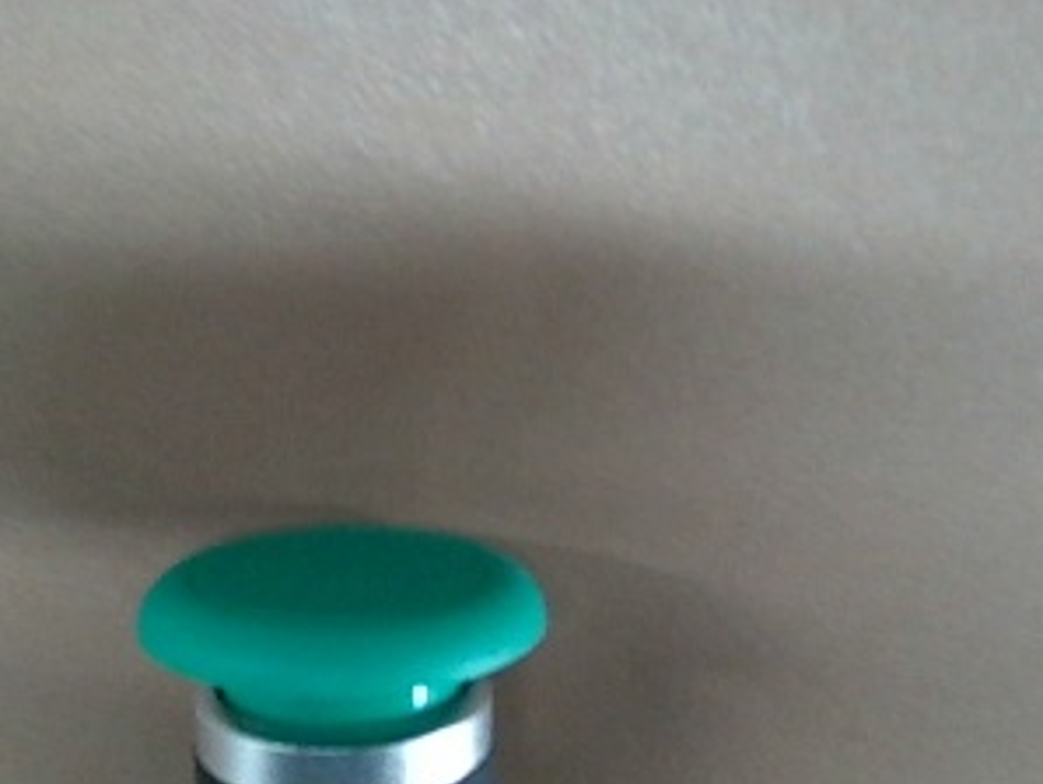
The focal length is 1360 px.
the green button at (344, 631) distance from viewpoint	0.122 metres.
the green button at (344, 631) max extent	0.038 metres.
